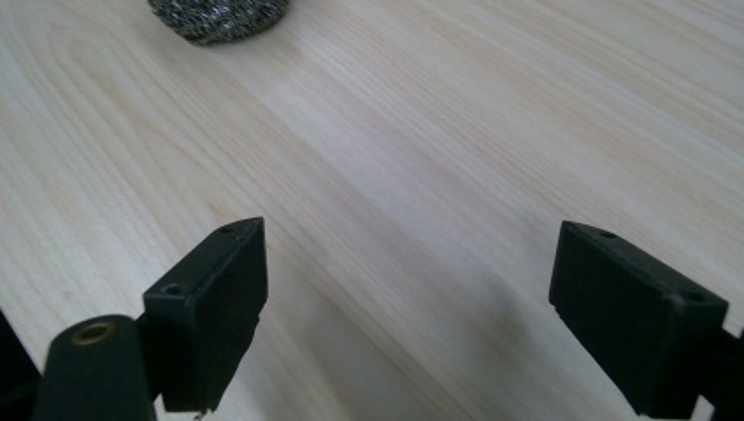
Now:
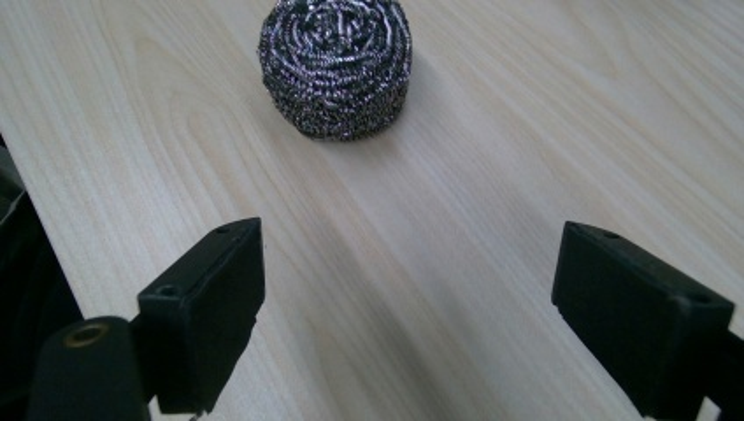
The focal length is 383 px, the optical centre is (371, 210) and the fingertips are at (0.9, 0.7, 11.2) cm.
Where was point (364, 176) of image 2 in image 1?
[271, 81]
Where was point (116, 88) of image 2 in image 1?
out of view
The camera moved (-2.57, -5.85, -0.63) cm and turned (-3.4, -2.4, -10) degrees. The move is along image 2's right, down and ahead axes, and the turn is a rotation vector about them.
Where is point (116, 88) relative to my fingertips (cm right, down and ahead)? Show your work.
Match in image 1: out of view, so can't triangulate
Estimated depth ≈ 17.0 cm
Right of the camera = (x − centre x) × depth / focal length = (116 − 371) × 17.0 / 383 = -11.3 cm
Down from the camera = (y − centre y) × depth / focal length = (88 − 210) × 17.0 / 383 = -5.4 cm
Offset = (right, down, depth) − fingertips = (-11.3, -5.4, 17.0) − (0.9, 0.7, 11.2) = (-12.2, -6.1, 5.8) cm
Between the fingers? no
